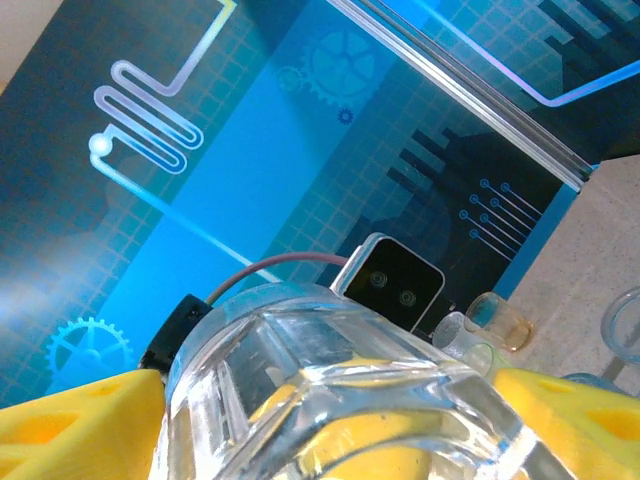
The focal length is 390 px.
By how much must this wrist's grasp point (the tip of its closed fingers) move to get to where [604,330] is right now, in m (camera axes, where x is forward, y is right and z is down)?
(0.199, 0.212, 0.031)

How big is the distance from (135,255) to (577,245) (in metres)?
0.75

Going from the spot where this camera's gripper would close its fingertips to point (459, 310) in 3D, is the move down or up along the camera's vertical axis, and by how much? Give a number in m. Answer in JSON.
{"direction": "down", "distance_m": 0.097}

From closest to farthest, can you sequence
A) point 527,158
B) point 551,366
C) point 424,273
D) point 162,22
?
1. point 424,273
2. point 551,366
3. point 162,22
4. point 527,158

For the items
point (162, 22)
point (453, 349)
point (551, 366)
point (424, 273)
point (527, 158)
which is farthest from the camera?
point (527, 158)

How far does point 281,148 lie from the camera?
0.72m

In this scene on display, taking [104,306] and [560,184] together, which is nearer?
[104,306]

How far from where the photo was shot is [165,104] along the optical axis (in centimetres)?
69.3

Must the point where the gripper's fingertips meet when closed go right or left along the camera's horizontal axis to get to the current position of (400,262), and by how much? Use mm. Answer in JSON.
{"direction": "right", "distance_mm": 39}

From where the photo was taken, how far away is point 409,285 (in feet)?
0.66

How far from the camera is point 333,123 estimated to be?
72.7 centimetres

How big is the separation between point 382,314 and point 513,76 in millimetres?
627

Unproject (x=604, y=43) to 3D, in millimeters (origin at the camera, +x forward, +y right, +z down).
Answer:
(497, 363, -257)

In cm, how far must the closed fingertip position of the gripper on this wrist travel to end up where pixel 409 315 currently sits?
11.7

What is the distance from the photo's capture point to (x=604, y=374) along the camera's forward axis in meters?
0.45

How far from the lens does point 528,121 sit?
2.370ft

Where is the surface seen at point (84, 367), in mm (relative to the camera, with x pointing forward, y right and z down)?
(713, -436, 227)

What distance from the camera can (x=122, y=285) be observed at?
0.71 metres

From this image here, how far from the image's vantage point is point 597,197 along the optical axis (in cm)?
64.7

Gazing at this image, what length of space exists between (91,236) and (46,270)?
3.99 inches

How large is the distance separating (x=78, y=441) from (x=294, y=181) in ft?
2.23

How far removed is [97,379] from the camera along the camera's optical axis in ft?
2.35

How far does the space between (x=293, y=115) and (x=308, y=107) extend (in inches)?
1.24

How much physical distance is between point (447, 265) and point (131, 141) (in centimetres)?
63.0

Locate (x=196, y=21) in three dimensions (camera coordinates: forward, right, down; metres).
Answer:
(0.689, -0.222, -0.395)

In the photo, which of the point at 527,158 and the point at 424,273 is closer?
the point at 424,273
